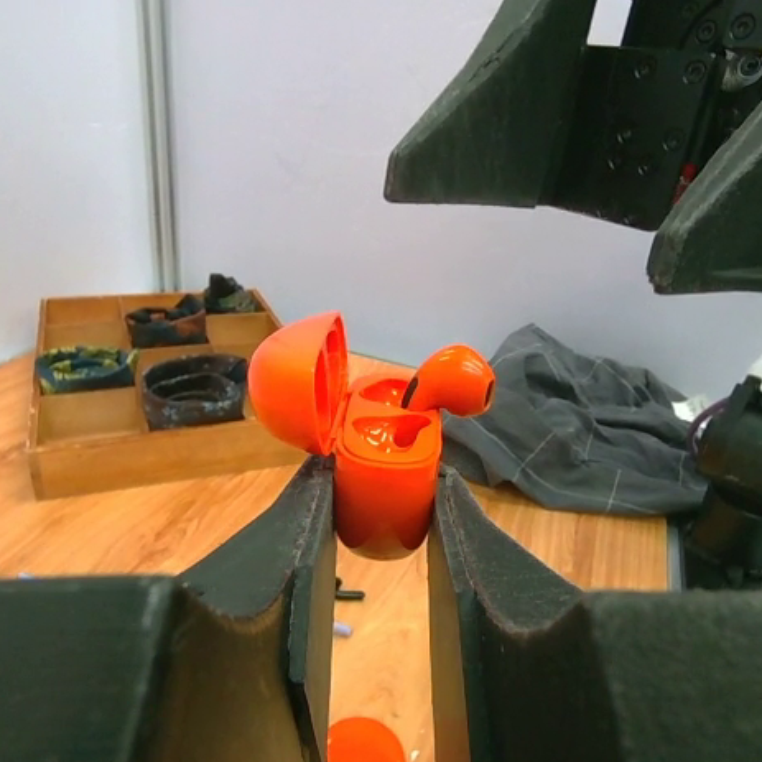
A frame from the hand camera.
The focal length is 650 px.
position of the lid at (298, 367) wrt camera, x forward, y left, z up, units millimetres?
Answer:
[121, 17, 5]
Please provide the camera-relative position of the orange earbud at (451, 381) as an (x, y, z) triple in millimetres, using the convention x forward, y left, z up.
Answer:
[130, -13, 3]
